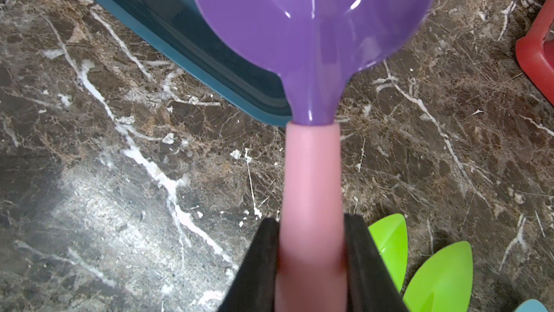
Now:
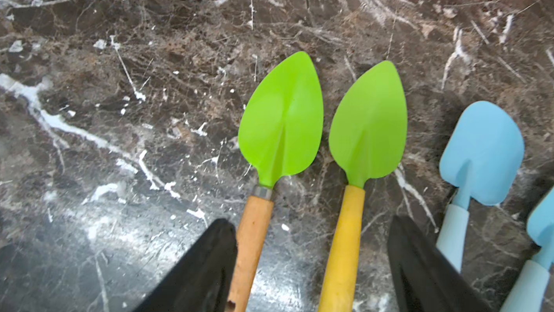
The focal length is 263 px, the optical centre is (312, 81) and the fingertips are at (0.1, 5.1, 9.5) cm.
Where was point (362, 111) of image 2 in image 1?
[435, 278]
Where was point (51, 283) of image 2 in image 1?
out of view
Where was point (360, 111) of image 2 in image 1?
[433, 277]
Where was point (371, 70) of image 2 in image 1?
[450, 245]
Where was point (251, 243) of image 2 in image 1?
out of view
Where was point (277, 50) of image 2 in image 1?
[375, 198]
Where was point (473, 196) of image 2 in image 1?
out of view
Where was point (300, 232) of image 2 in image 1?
out of view
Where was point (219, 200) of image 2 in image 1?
out of view
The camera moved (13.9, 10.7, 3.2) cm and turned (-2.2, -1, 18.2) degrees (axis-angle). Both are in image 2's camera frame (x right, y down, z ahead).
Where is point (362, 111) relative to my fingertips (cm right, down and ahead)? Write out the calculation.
In image 1: (435, 278)
Lens distortion: small
Corrected for the turn = (435, 278) rotated by (2.2, 1, -18.2) degrees = (491, 217)
Shift in x = 491 - 362 = 129 px
Pixels from centre = 491 - 312 = 179 px
Depth = (focal length * move right - pixels from centre * move ahead) / shift = (263 * 13.9 - 179 * 3.2) / 129 = (3655.7 - 572.8) / 129 = 3082.9 / 129 = 23.9 cm
Right of the camera = (x - centre x) * depth / focal length = (362 - 312) * 23.9 / 263 = 4.5 cm
Down from the camera = (y - centre y) * depth / focal length = (111 - 81) * 23.9 / 263 = 2.7 cm
Offset = (right, down, depth) - fingertips = (4.5, 2.7, 23.9) - (0.1, 5.1, 9.5) = (4.4, -2.4, 14.4) cm
Is that point where the fingertips would close? no
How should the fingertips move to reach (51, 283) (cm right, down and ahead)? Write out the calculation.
In image 1: out of view, so can't triangulate
Depth by eye: about 19.3 cm
Right of the camera: about -19.3 cm
Down from the camera: about 13.9 cm
Offset = (right, down, depth) - fingertips = (-19.3, 13.9, 19.3) - (0.1, 5.1, 9.5) = (-19.4, 8.8, 9.8) cm
Is that point where the fingertips would close? no
